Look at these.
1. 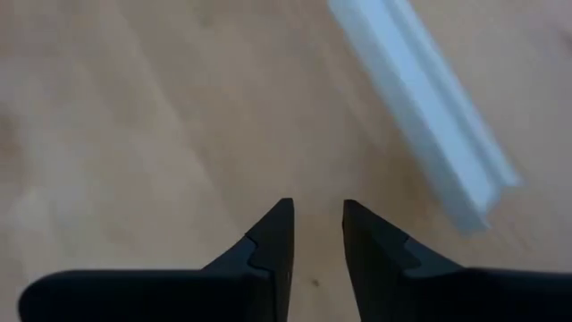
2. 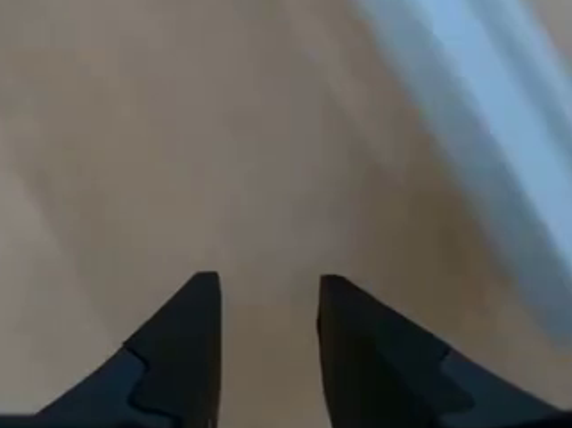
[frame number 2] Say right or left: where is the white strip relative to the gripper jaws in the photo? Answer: Right.
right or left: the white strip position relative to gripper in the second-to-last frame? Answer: Right.
